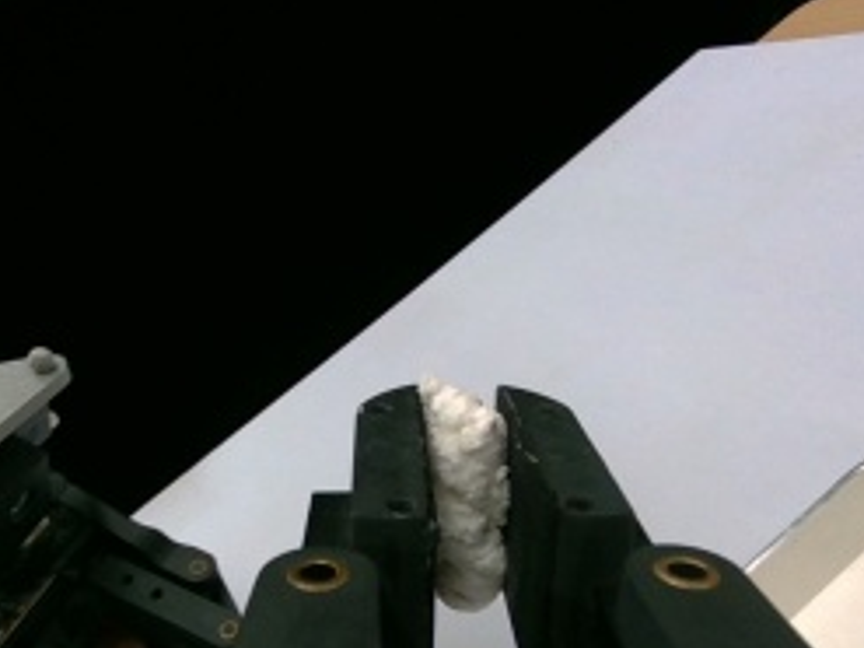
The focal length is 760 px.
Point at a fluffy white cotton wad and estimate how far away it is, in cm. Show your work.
Location: (463, 429)
Endpoints: (461, 391), (480, 607)
Size in the image = sqrt((480 - 461)^2 + (607 - 391)^2) = 217 px
Actual size ≈ 2.9 cm
Distance = focal length * actual size / size in the image = 760 * 2.9 / 217 = 10.2 cm
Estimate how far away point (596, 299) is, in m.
0.372
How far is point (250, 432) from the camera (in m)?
0.495
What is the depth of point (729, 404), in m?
0.272
